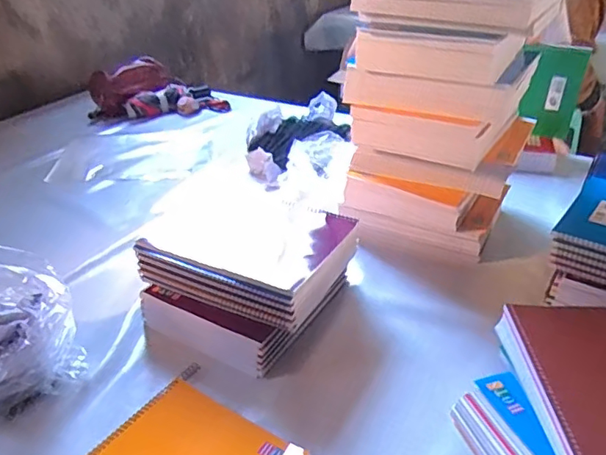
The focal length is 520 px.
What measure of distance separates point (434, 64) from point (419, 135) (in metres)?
0.11

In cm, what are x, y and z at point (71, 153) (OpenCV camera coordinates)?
(-53.5, -16.7, 120.7)

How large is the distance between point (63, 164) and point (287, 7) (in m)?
1.62

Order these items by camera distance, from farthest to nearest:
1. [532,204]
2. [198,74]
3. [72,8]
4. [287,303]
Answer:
[198,74] → [72,8] → [532,204] → [287,303]

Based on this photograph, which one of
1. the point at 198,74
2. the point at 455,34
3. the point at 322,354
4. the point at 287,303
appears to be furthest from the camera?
the point at 198,74

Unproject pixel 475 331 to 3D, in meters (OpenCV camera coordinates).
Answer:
(0.241, 0.148, 0.735)

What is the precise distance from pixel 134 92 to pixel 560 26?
104.8cm

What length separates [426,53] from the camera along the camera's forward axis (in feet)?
2.53

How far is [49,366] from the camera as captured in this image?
0.60m

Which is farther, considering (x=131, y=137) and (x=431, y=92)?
(x=131, y=137)

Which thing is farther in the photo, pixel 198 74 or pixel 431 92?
pixel 198 74

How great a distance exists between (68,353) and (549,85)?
101.0cm

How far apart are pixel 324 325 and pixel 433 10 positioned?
458 mm

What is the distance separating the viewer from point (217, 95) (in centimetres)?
147.9

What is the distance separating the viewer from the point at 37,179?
1116mm

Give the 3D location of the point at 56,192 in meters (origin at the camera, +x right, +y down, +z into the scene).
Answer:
(-0.516, -0.071, 1.084)

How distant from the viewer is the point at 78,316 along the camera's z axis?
2.330 ft

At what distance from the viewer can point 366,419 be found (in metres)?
0.60

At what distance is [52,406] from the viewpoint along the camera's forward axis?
60.3 centimetres

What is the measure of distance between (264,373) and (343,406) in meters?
0.11

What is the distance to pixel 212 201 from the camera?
1049 mm

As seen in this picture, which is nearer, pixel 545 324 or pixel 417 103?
pixel 545 324

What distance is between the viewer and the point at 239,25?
2.25 meters
